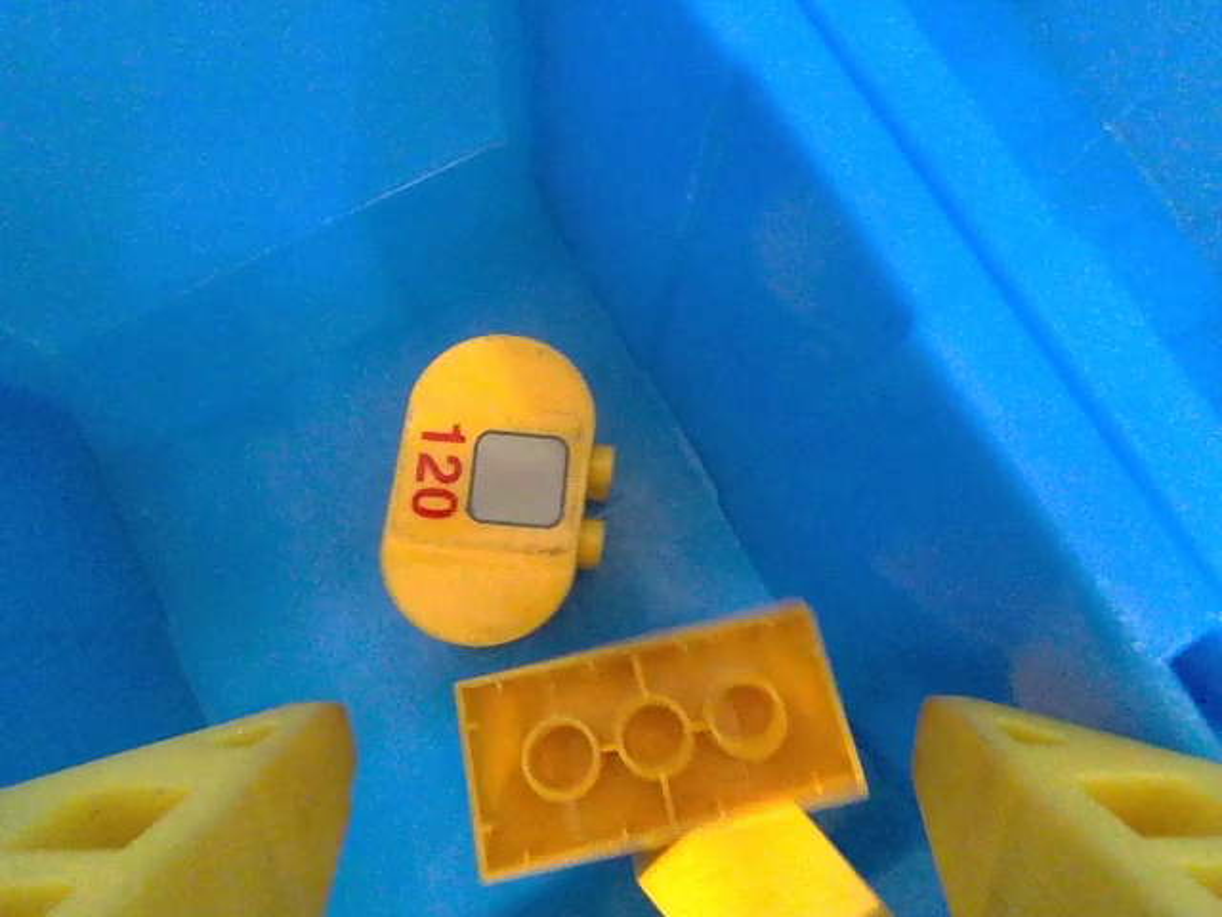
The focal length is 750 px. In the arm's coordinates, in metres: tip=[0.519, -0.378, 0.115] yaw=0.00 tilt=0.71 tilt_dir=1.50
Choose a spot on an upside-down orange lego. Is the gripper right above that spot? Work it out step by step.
Upside-down orange lego: at (659, 755)
Spot straight below the gripper: (620, 723)
Error right in the image: about 0.006 m
Error up in the image: about -0.005 m
Image right, in the arm's axes = (cos(yaw), sin(yaw)) = (cos(0.00), sin(0.00)) = (1.000, 0.000)
Image up, in the arm's axes = (-sin(yaw), cos(yaw)) = (0.000, 1.000)
Move = error right * image right + error up * image up = 0.006 * (1.000, 0.000) + (-0.005) * (0.000, 1.000) = (0.006, -0.005) m
Goal = tip + move = (0.519, -0.378) + (0.006, -0.005) = (0.525, -0.383) m
Length of the move = sqrt(0.006^2 + (-0.005)^2) = 0.008 m
Lined up (within 0.02 m)? 0.008 < 0.02, so yes
